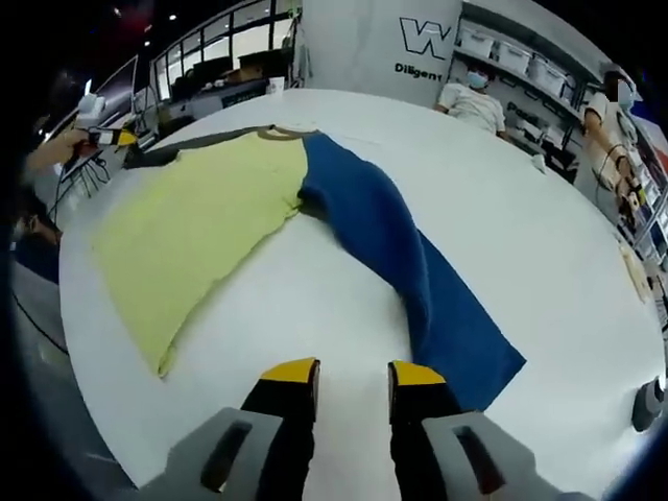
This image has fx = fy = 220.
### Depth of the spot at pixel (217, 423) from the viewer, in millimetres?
about 50 millimetres

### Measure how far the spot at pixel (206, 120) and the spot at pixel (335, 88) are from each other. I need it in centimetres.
about 220.7 centimetres

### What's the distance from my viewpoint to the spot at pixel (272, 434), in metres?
about 0.050 metres

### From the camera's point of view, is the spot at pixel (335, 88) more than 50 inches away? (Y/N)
Y

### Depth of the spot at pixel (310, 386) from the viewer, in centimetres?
about 8.1 centimetres

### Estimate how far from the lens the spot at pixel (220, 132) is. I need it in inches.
about 15.8 inches

